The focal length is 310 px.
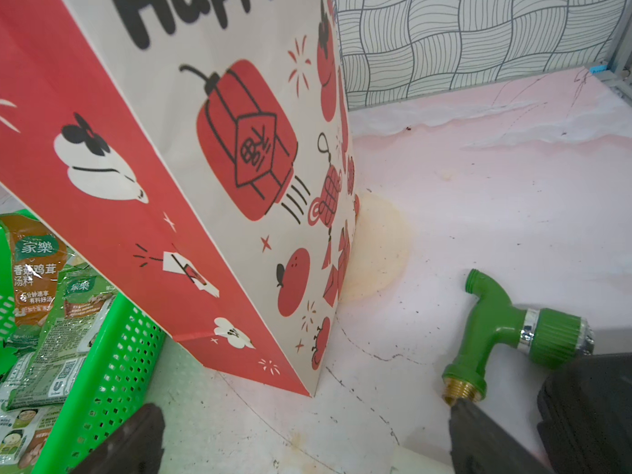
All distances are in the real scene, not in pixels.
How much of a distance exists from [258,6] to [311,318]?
16.6 cm

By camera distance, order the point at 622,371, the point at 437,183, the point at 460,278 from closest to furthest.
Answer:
the point at 622,371 < the point at 460,278 < the point at 437,183

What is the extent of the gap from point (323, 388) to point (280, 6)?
236 mm

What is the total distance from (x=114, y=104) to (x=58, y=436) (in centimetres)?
18.0

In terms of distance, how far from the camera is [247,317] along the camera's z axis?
0.548ft

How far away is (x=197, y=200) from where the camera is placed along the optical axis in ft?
0.35

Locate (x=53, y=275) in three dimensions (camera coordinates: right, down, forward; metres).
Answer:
(-0.300, 0.041, 0.331)

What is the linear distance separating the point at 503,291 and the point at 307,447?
0.19 m

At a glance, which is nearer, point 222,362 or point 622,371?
point 622,371

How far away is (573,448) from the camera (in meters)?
0.16

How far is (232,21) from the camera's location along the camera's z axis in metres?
0.10

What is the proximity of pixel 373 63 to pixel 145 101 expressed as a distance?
19.18 inches

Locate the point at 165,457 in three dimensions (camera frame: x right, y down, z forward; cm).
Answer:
(-12.0, 16.4, 23.4)

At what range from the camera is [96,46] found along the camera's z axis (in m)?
0.07

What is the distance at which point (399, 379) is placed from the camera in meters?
0.24

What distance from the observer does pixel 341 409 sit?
23.3cm

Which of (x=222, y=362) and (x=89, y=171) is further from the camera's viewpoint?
(x=222, y=362)

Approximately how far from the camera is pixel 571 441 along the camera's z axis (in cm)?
16.6

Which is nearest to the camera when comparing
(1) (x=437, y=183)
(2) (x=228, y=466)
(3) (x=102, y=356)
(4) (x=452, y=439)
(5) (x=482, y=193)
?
(4) (x=452, y=439)

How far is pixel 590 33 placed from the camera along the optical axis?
458 millimetres

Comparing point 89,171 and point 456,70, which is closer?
point 89,171

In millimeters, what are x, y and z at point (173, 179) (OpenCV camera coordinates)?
(-47, -17, 97)

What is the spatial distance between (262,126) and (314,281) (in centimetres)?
11.0
